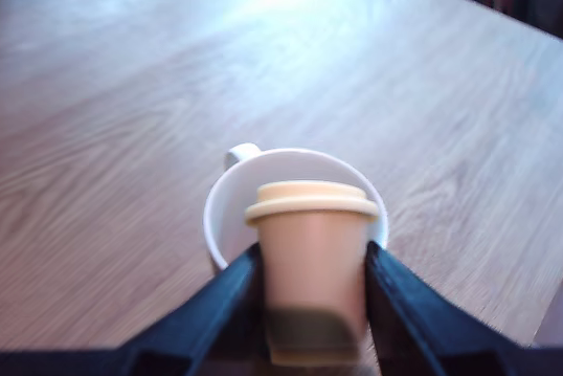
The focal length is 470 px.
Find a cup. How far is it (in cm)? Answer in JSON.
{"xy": [251, 167], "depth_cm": 23.1}
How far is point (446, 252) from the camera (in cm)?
29.5
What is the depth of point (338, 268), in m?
0.11
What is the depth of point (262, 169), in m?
0.23
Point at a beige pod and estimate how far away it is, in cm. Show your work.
Position in the image: (312, 222)
Opposite edges: (311, 181), (311, 365)
Apparent size = 365 − 181 = 184 px
Real size ≈ 4.2 cm
Distance = focal length × real size / apparent size = 470 × 4.2 / 184 = 10.7 cm
